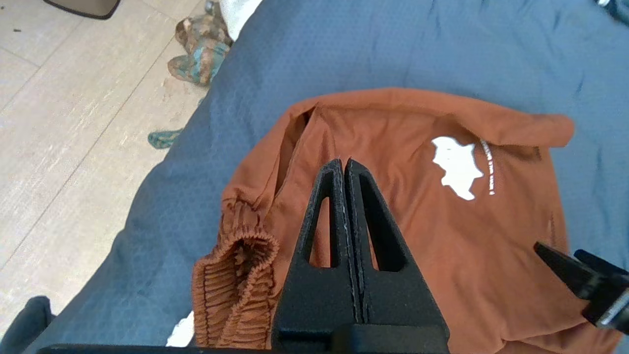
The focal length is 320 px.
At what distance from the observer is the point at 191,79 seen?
91.7 centimetres

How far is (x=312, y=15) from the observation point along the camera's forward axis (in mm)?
352

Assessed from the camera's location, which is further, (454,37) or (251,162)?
(454,37)

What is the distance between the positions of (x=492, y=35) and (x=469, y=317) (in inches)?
14.50

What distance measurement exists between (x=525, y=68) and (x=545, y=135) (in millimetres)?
130

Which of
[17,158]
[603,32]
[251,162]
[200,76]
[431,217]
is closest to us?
[251,162]

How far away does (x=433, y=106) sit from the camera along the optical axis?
316 millimetres

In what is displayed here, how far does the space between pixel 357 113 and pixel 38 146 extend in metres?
0.816

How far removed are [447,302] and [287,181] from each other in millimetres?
188

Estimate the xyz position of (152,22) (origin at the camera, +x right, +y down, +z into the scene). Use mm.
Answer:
(-451, -450, 883)

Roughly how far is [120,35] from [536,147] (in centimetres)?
98.4

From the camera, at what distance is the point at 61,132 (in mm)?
761

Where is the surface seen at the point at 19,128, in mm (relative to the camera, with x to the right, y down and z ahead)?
(-684, -129, 735)

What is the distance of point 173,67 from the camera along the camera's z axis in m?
0.905

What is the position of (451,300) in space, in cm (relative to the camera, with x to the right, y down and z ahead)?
(12.9, 10.9, 29.5)

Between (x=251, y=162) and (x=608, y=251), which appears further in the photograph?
(x=608, y=251)

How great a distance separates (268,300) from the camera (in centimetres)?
23.8

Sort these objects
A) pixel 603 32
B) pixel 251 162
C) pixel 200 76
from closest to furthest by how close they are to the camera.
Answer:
pixel 251 162
pixel 603 32
pixel 200 76

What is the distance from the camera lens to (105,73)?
2.689 feet

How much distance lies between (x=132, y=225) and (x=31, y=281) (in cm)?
61.3

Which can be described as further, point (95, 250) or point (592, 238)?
point (95, 250)

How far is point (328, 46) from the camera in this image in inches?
13.59

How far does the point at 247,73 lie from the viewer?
1.074 ft
